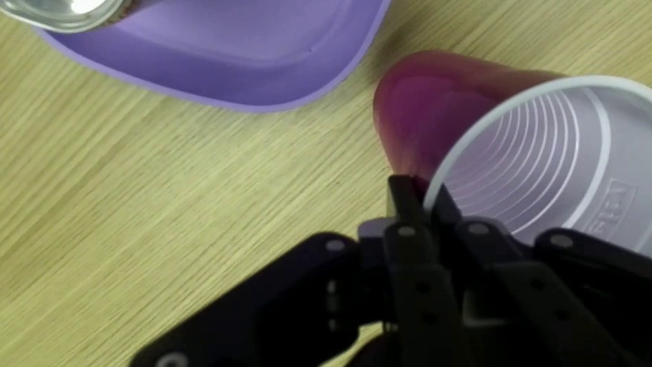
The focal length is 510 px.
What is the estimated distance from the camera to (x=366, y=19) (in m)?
0.24

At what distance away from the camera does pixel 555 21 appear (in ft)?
0.86

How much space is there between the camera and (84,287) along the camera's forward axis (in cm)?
34.4

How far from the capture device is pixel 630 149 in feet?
0.58

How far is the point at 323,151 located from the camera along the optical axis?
0.975 ft

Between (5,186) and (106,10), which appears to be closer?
(106,10)

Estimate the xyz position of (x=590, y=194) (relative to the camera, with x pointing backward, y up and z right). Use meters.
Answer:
(-0.192, -0.004, 0.099)

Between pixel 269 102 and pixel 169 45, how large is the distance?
2.55 inches

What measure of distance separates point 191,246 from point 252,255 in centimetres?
3.9

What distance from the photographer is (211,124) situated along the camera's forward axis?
29.0 centimetres

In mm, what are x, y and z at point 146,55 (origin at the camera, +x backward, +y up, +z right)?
(-256, 66, -92)

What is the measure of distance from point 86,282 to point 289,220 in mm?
146

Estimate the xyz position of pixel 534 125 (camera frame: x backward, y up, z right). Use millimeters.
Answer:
(-217, 25, 89)

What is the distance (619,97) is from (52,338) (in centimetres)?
37.9

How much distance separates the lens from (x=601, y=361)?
7.9 cm

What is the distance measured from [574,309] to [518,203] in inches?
5.11

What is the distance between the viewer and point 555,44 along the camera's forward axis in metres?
0.27

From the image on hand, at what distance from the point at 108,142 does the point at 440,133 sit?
0.704 feet

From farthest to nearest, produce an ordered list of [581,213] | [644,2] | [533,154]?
[644,2]
[533,154]
[581,213]

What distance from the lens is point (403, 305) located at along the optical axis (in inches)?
3.74

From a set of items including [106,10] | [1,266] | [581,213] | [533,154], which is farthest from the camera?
[1,266]

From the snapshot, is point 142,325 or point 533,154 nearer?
point 533,154

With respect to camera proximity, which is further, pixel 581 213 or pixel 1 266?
pixel 1 266
